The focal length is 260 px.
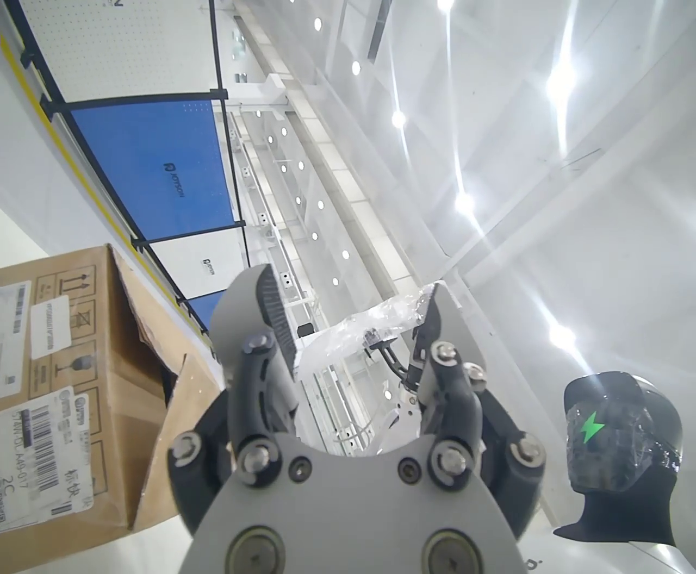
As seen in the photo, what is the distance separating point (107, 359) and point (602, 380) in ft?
2.33

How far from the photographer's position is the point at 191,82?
1.73 meters

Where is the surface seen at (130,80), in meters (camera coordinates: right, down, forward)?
(-1.473, -1.345, 1.551)

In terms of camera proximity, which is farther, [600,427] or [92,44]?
[92,44]

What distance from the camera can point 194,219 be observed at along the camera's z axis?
2.74 metres

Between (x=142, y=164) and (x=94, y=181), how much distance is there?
0.41 m

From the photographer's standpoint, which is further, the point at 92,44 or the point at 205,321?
the point at 205,321

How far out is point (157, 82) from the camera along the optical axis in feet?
5.36

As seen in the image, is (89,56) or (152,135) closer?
(89,56)

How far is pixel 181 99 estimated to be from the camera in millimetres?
1787

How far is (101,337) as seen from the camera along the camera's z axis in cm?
20.2

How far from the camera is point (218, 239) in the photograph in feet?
10.30

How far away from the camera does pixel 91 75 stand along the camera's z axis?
4.685 ft

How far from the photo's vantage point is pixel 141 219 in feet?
8.00

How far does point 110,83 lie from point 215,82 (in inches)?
25.78

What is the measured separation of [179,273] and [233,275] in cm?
73.8

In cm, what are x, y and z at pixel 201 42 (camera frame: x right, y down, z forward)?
(-100.3, -157.9, 156.0)

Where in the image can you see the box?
(65, 380)
